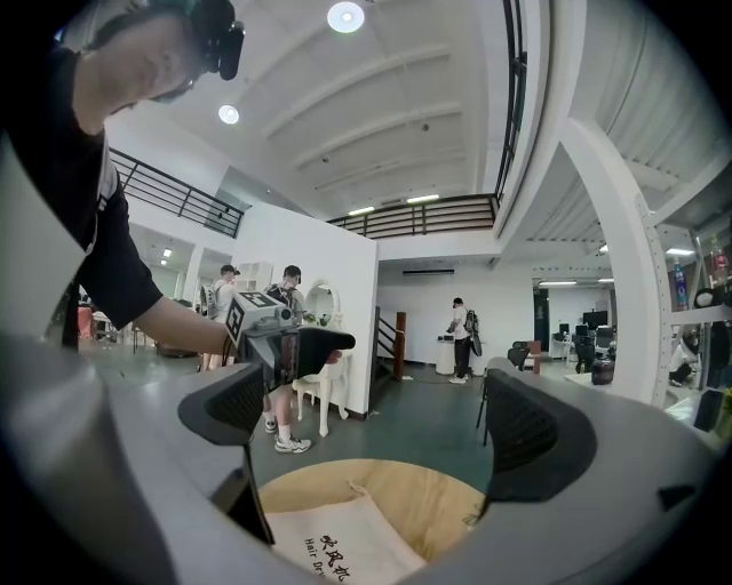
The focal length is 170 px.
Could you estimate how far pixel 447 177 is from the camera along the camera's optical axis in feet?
16.50

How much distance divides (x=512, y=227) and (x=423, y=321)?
2833 mm

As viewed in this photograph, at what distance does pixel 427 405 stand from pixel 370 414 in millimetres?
813

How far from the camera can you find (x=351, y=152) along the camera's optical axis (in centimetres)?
452.8

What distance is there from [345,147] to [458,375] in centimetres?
657.4

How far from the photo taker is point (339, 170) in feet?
17.28

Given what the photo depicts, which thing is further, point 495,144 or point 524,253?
point 495,144

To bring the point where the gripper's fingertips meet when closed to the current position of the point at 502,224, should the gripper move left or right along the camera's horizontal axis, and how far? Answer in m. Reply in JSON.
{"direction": "right", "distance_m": 2.053}

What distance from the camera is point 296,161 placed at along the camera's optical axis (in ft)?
15.73

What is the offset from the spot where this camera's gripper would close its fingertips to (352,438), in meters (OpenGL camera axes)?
(-0.141, -1.366, -1.207)

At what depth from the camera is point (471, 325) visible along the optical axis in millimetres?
3299

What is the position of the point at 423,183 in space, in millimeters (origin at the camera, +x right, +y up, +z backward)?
(1945, 3640, -5487)

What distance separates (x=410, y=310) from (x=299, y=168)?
5.89m

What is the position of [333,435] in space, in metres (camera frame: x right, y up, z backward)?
(-0.331, -1.408, -1.319)

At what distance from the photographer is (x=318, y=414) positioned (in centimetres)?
166.9

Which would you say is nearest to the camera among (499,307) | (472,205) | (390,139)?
(472,205)

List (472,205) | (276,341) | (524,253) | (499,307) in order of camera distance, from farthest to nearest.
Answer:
(499,307)
(472,205)
(524,253)
(276,341)

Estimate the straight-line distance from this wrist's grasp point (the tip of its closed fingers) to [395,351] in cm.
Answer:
324.1

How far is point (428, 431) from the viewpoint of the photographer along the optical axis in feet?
4.68

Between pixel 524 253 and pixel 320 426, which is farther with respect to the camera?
pixel 524 253

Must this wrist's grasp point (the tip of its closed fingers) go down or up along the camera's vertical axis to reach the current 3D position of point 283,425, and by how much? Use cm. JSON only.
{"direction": "down", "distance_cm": 107.5}

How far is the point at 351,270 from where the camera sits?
203.8 cm

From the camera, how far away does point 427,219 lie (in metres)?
3.38

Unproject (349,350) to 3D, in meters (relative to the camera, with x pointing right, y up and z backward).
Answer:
(-0.213, -0.709, -1.848)

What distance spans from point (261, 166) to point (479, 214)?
5.91m

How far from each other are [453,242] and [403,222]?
1200 mm
